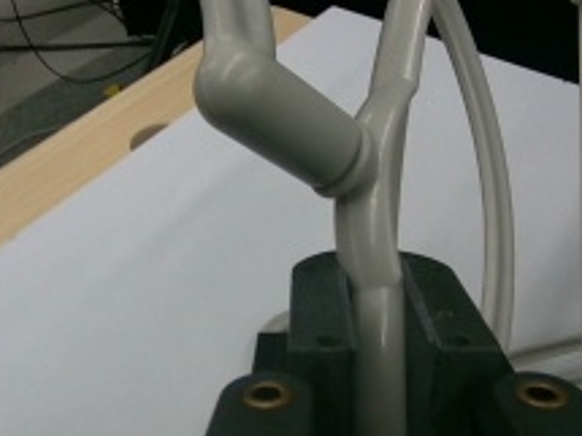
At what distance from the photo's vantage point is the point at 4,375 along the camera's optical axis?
33.5 cm

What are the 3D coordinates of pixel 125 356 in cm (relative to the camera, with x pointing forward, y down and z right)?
(33.9, 8.0, -9.5)

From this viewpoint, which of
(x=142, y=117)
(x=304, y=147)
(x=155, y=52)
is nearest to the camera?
(x=304, y=147)

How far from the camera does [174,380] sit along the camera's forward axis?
0.33m

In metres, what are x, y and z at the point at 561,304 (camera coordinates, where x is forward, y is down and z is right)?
(0.350, 0.053, 0.167)

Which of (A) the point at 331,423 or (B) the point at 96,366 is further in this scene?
(B) the point at 96,366

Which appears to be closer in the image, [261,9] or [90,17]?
[261,9]

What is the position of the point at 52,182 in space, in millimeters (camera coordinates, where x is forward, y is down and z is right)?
(477, -27, -189)

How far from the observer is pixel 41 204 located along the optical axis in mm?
460

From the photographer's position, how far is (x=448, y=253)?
0.38m

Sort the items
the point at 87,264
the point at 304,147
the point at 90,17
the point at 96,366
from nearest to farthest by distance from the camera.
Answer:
1. the point at 304,147
2. the point at 96,366
3. the point at 87,264
4. the point at 90,17

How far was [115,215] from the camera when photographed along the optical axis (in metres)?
0.42

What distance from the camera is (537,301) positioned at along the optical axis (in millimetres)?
353

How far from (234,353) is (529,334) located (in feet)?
0.57

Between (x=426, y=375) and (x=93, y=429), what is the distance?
277mm

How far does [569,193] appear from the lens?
414 millimetres

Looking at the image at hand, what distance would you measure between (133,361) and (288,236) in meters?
0.13

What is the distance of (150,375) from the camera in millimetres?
329

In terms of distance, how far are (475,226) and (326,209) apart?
10.3cm

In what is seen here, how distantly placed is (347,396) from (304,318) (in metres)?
0.01

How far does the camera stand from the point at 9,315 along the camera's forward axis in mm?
364

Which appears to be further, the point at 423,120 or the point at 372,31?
the point at 372,31
